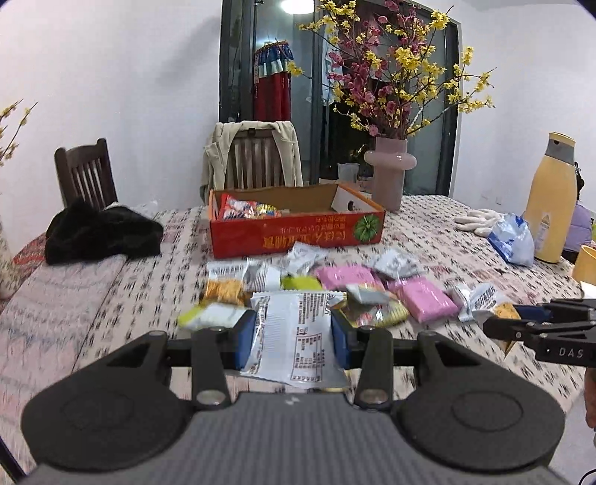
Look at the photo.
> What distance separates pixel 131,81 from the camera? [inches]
The z-distance from the camera to pixel 131,81 is 52in.
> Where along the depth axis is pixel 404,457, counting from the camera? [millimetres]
From where the picture was taken, pixel 404,457 is about 38mm away.
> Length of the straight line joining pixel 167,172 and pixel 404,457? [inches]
The Euclidean distance from pixel 167,172 to pixel 404,457 measures 79in.
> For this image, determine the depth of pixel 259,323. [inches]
Seen from the camera, pixel 259,323 lies at a depth of 5in.
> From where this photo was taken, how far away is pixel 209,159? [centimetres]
Pixel 209,159 appears at a camera distance of 135cm.
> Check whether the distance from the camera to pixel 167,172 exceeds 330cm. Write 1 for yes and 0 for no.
0
